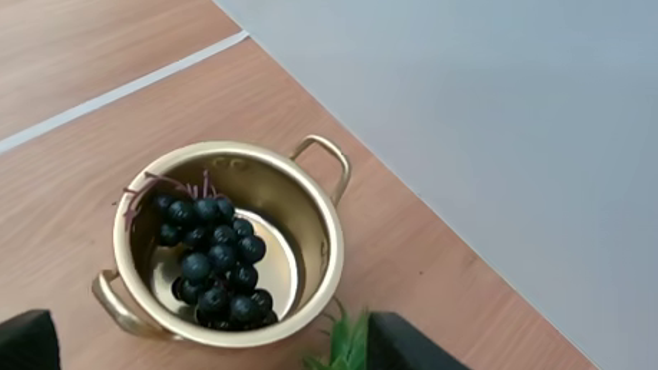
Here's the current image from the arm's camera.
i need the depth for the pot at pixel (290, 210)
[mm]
It's about 458 mm away.
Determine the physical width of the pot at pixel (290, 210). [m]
About 0.164 m, judging by the image.
